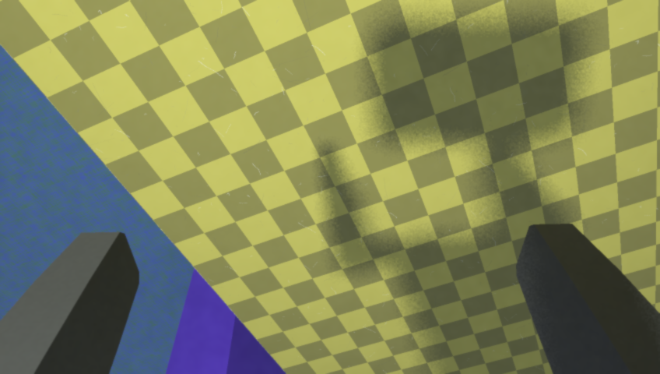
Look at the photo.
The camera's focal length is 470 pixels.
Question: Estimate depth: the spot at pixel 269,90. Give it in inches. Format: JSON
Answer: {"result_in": 12.7}

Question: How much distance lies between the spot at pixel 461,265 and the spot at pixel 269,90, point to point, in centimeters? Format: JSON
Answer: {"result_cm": 24.2}

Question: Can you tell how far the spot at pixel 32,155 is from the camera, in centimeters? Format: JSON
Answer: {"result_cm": 125.7}

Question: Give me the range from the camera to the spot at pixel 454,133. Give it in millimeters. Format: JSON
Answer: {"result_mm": 347}

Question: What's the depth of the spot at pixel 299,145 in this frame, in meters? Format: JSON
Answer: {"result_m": 0.349}

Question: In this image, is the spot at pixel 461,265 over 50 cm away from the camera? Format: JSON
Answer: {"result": false}

